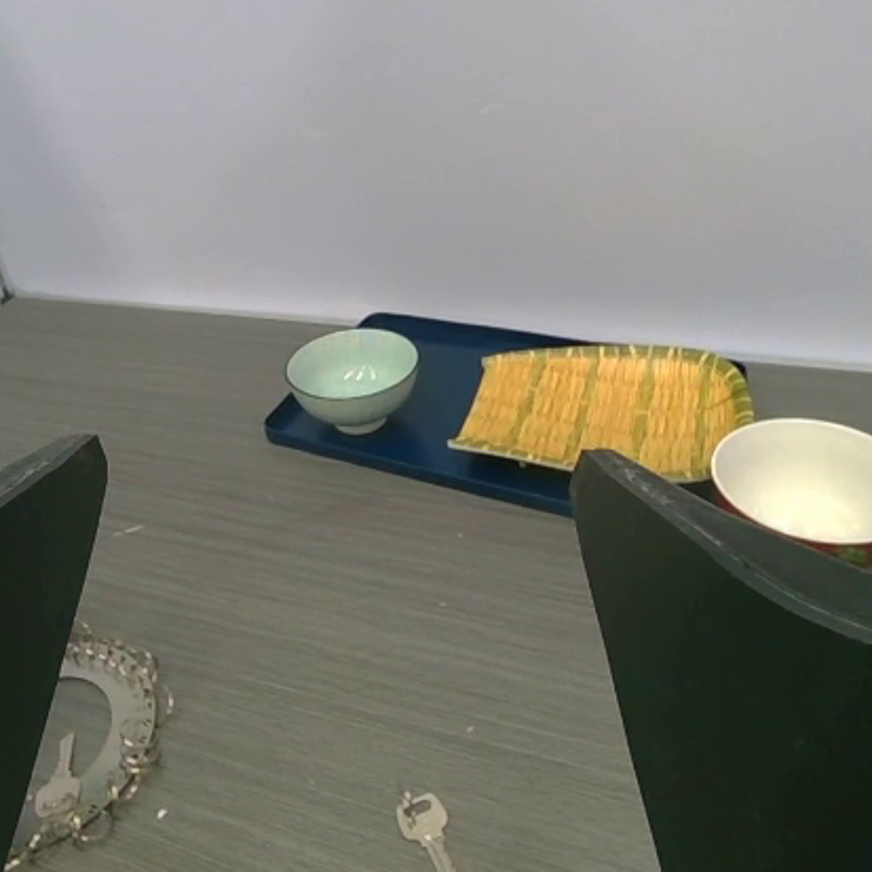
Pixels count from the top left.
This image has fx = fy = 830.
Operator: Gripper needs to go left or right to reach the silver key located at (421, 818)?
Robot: Right, I think.
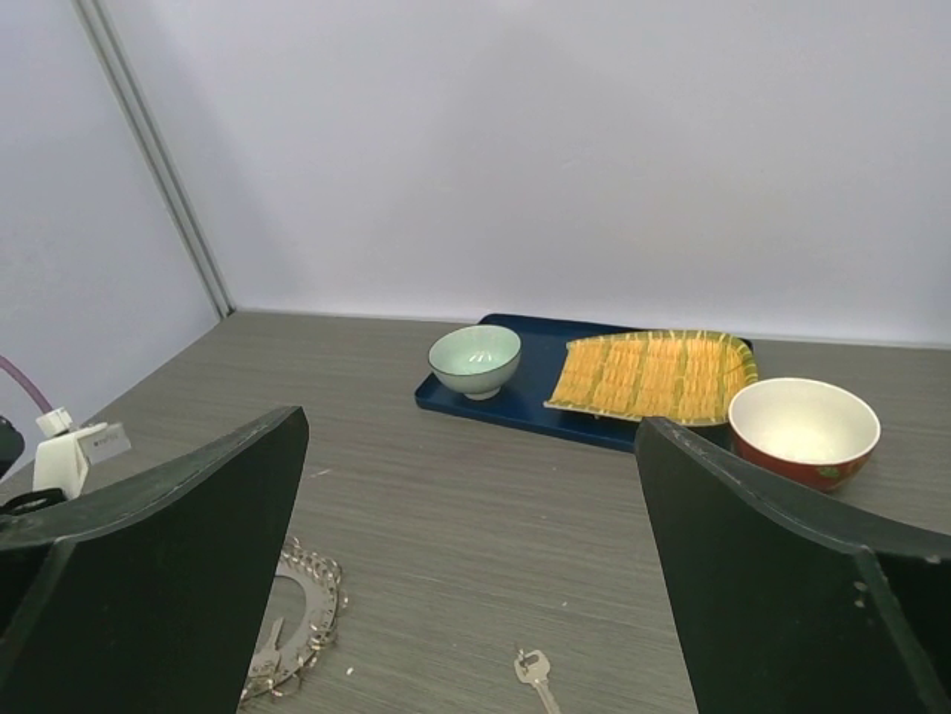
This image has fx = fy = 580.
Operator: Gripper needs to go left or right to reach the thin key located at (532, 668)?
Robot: Right, I think.
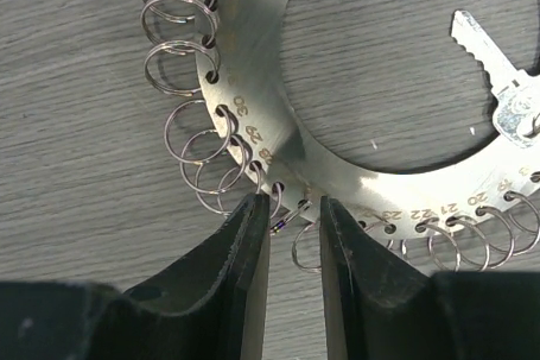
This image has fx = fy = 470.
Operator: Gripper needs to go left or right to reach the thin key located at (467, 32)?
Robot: Right, I think.
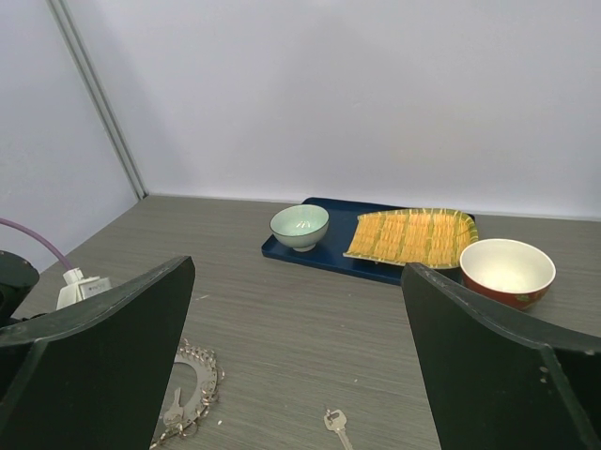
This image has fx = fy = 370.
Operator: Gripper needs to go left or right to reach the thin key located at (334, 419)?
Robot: Right, I think.
